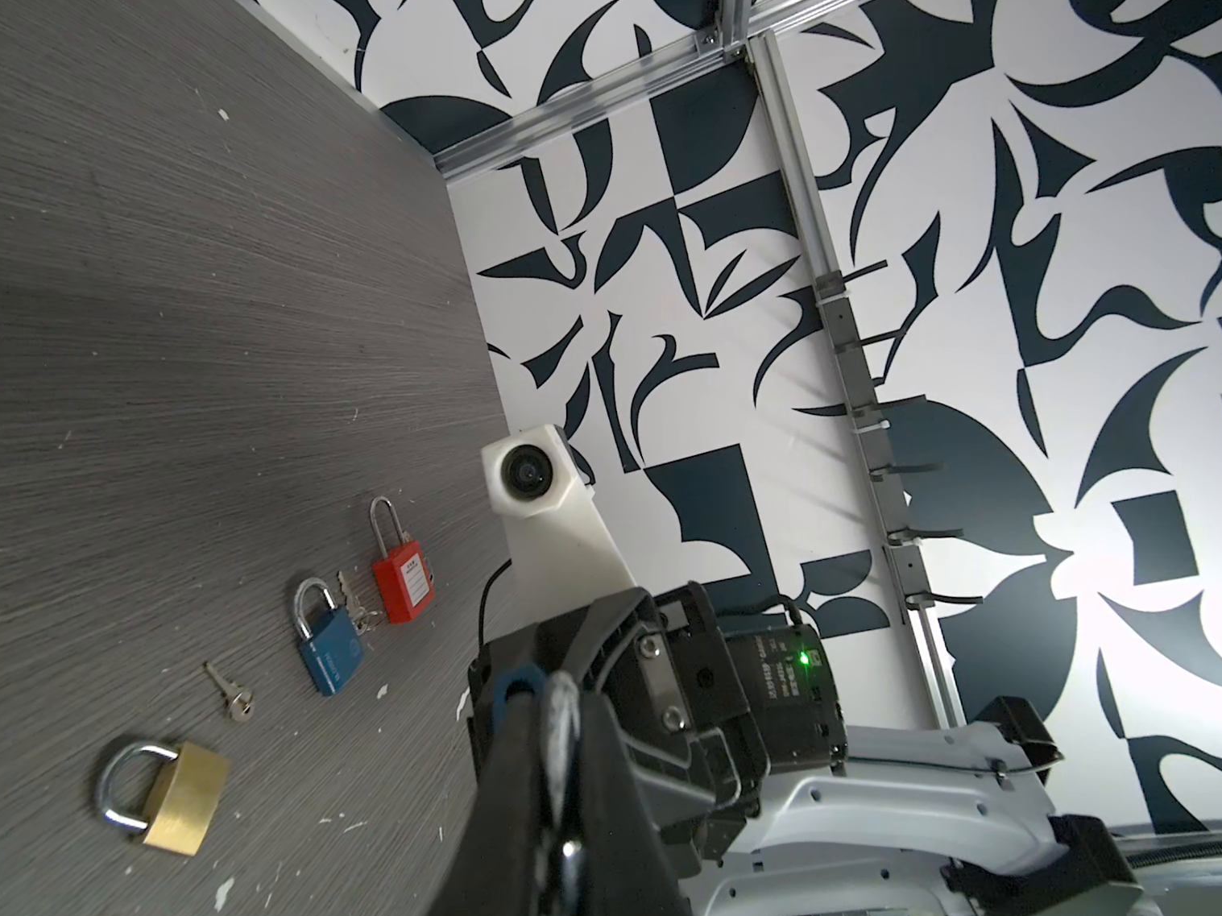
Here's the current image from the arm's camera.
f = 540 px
### If the hand sits mid-frame, which side of it, right or left, has less room to spare because of the steel shackle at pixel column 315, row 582?
left

### Moving straight at a fixed speed, which of the red padlock at pixel column 406, row 586 or the small silver key at pixel column 239, row 696 would take the camera fewer seconds to touch?
the small silver key

### Would it be accurate to say the red padlock at pixel column 406, row 586 is farther from the camera than the small silver key at pixel column 239, row 696?
yes

### Going left to right through the image, is the brass padlock at pixel column 191, row 780 the first of the red padlock at pixel column 406, row 586 and the brass padlock at pixel column 191, row 780 you would count?
yes

